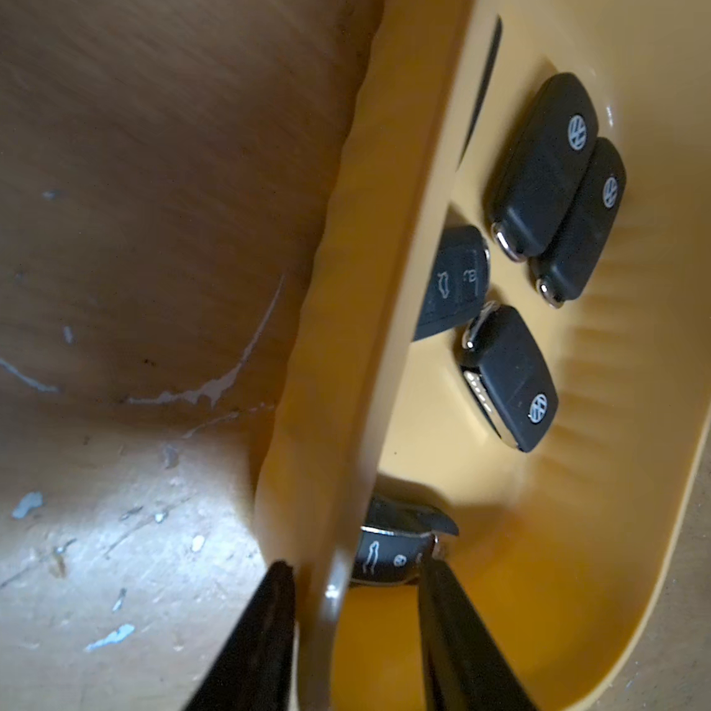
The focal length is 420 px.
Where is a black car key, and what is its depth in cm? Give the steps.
Position in the image: (528, 202)
Edges: (505, 251), (583, 87)
Size in the image = sqrt((583 - 505)^2 + (251 - 87)^2) = 182 px
Actual size: about 6.8 cm
Depth = focal length * actual size / size in the image = 420 * 6.8 / 182 = 15.7 cm
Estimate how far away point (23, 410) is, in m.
0.10
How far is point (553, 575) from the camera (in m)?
0.18
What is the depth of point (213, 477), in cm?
13.0
